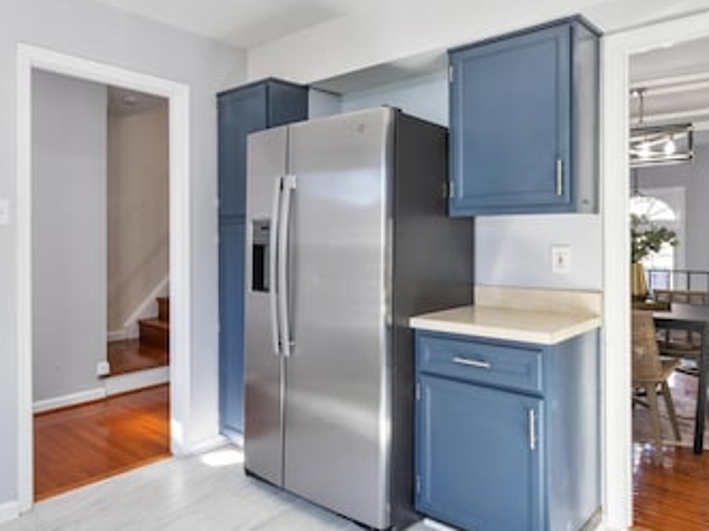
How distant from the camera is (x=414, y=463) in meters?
2.58

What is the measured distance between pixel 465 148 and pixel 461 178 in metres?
0.13

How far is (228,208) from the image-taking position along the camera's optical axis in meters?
3.26

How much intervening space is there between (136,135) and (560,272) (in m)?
4.24

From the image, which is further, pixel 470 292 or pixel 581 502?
pixel 470 292

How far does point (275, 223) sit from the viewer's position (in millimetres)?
2651

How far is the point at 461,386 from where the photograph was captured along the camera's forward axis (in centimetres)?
243

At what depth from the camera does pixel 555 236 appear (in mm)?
2732

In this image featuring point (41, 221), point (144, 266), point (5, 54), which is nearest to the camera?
point (5, 54)

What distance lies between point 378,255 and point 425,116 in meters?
1.19

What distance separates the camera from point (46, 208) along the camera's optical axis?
152 inches

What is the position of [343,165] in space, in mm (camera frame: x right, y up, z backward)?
(-59, 426, -2449)

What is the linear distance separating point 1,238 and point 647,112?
542 cm

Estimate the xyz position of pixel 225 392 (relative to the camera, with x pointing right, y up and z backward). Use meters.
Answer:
(-0.79, -0.76, -3.39)

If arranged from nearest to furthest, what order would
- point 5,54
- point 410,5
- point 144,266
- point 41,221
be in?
point 5,54 < point 410,5 < point 41,221 < point 144,266

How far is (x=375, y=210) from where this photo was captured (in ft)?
7.73

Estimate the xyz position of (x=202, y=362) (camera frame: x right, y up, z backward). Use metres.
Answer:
(-0.91, -0.57, -3.30)

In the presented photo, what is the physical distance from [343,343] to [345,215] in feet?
1.80

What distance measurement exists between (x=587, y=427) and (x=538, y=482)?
46 cm

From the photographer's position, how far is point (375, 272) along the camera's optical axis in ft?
7.80

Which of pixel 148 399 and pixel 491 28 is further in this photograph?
pixel 148 399

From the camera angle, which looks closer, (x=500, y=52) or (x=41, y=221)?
(x=500, y=52)

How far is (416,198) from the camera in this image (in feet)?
8.26
